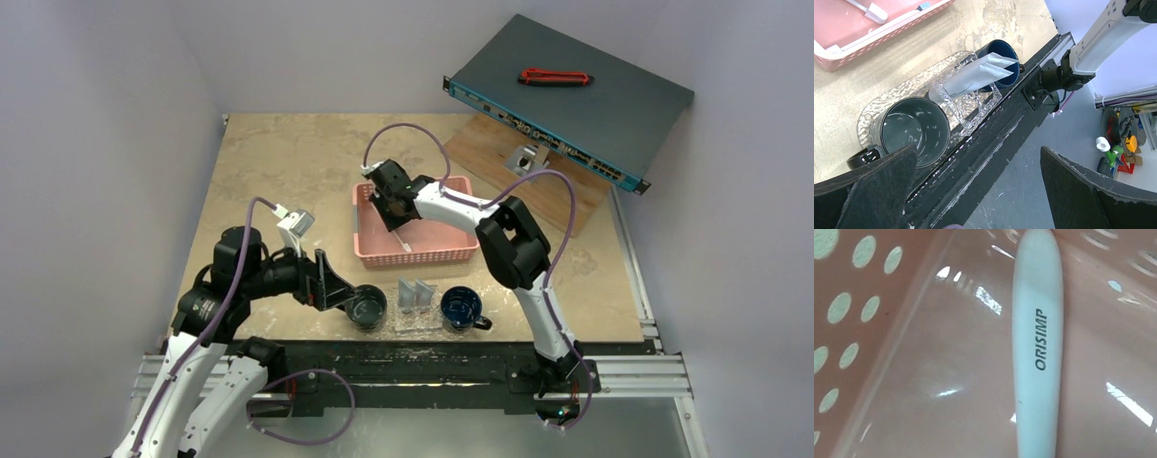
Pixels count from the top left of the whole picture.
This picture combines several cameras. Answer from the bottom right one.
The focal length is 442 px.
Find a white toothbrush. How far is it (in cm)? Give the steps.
Pixel: (1038, 346)
Edges: (1016, 428), (1057, 428)
Size in the image = 1057 - 1016 = 41 px
True size ~ 1.3 cm
Distance = focal length * true size / size in the image = 442 * 1.3 / 41 = 14.0 cm
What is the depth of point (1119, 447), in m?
0.15
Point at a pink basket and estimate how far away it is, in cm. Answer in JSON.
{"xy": [815, 266], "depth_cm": 8.7}
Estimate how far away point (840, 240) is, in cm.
9.0
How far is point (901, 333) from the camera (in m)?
0.14
